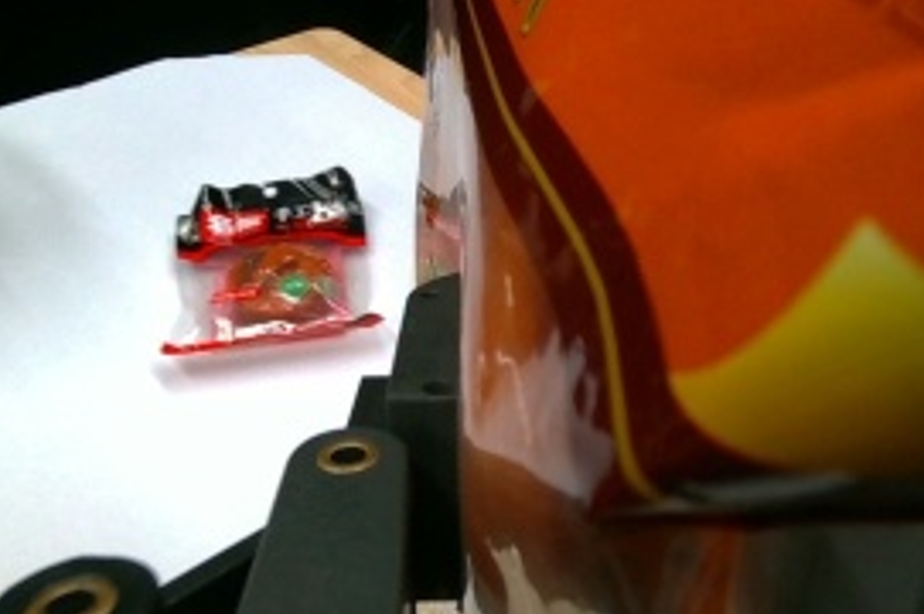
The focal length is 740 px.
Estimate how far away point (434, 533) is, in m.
0.086
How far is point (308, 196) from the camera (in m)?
0.496
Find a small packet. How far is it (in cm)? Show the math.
Pixel: (267, 237)
Endpoints: (182, 271), (358, 248)
Span in pixels = sqrt((358 - 182)^2 + (271 - 248)^2) = 177 px
True span: about 10.8 cm
Distance from the camera = focal length * true span / span in pixels = 740 * 10.8 / 177 = 45.2 cm
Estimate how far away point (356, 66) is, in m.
0.687
